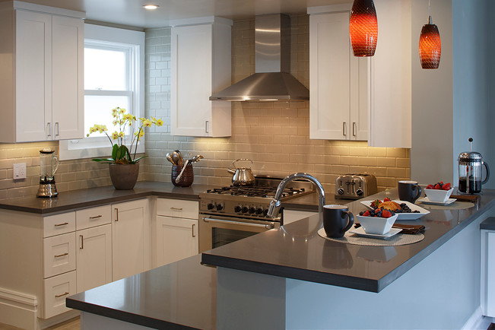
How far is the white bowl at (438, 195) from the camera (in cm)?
296.7
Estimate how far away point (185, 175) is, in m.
5.41
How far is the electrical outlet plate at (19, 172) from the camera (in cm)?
468.0
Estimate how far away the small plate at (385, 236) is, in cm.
218.6
